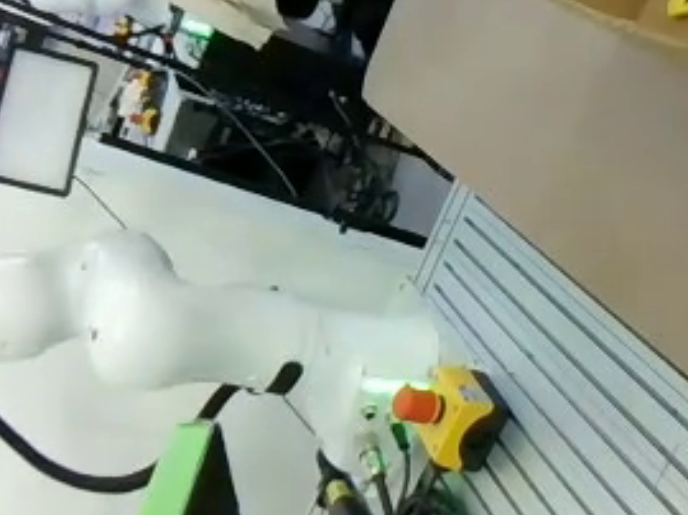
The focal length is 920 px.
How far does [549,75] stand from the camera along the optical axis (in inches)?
28.74

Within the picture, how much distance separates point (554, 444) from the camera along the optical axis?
2.689 feet

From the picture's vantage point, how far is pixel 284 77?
9.723ft

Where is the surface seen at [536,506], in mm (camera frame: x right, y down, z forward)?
(173, 232, 823)

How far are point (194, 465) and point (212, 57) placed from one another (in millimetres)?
2827

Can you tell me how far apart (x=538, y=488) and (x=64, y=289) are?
0.509 metres

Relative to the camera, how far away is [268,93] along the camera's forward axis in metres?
2.948

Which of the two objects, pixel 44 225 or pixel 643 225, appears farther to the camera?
pixel 44 225

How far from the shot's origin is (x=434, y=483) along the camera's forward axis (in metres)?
0.960

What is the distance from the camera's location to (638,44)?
62.9 cm

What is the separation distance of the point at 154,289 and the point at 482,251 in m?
0.365

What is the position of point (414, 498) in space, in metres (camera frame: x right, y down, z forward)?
(0.070, 0.256, 0.960)

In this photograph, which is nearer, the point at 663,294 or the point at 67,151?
the point at 663,294

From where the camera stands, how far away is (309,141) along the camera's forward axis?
11.988 ft

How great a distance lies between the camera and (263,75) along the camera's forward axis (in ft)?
9.583

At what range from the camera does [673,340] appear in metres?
0.528

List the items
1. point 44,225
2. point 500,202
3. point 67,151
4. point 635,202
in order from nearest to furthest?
point 635,202, point 500,202, point 67,151, point 44,225

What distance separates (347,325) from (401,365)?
2.90 inches

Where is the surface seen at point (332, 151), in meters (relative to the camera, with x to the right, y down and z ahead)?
(-0.048, -0.417, 3.658)

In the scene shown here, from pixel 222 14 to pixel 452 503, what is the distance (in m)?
1.401

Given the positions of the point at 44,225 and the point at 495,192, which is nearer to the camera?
the point at 495,192

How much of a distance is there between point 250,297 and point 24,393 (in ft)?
4.233

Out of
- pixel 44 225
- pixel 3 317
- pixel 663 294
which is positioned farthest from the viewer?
pixel 44 225
